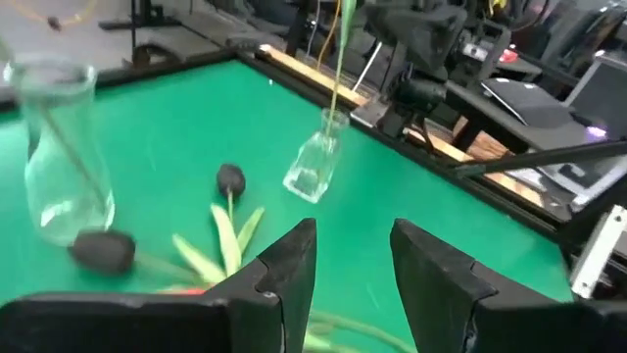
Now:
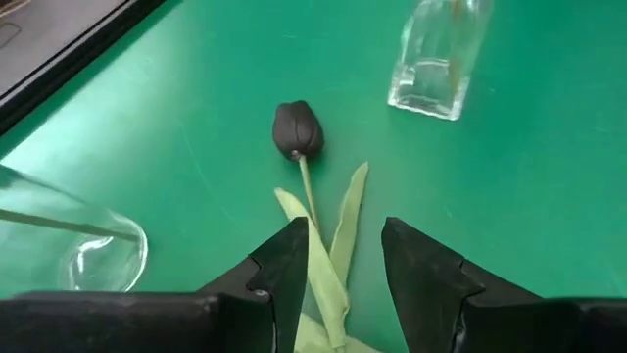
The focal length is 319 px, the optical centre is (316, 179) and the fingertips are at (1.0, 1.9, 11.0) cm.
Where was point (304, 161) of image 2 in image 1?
[231, 195]
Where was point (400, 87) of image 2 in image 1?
[290, 177]
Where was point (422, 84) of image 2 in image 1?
[301, 179]
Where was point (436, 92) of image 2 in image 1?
[308, 185]
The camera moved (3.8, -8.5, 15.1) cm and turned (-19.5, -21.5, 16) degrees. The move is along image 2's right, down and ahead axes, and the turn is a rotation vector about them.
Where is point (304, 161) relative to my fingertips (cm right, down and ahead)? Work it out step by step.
Match in image 1: (231, 195)
Lens distortion: small
Without the rotation = (231, 195) rotated by (19.5, 21.5, -16) degrees = (344, 91)
Disparity in y = 91 - 161 = -70 px
Pixels from centre = 91 - 179 = -88 px
Depth = (focal length * move down - pixels from centre * move ahead) / disparity = (319 * (-8.5) - (-88) * 15.1) / (-70) = (-2711.5 - (-1328.8)) / (-70) = -1382.7 / (-70) = 19.8 cm
Right of the camera = (x - centre x) * depth / focal length = (304 - 316) * 19.8 / 319 = -0.7 cm
Down from the camera = (y - centre y) * depth / focal length = (161 - 179) * 19.8 / 319 = -1.1 cm
Offset = (right, down, depth) - fingertips = (-0.7, -1.1, 19.8) - (1.0, 1.9, 11.0) = (-1.7, -3.0, 8.8) cm
Between the fingers? no
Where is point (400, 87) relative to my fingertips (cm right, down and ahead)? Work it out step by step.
Match in image 1: (290, 177)
Lens distortion: small
Without the rotation = (290, 177) rotated by (19.5, 21.5, -16) degrees = (398, 52)
Disparity in y = 52 - 87 = -35 px
Pixels from centre = 52 - 179 = -127 px
Depth = (focal length * move down - pixels from centre * move ahead) / disparity = (319 * (-8.5) - (-127) * 15.1) / (-35) = (-2711.5 - (-1917.7)) / (-35) = -793.8 / (-35) = 22.7 cm
Right of the camera = (x - centre x) * depth / focal length = (400 - 316) * 22.7 / 319 = 6.0 cm
Down from the camera = (y - centre y) * depth / focal length = (87 - 179) * 22.7 / 319 = -6.5 cm
Offset = (right, down, depth) - fingertips = (6.0, -6.5, 22.7) - (1.0, 1.9, 11.0) = (5.0, -8.4, 11.7) cm
Between the fingers? no
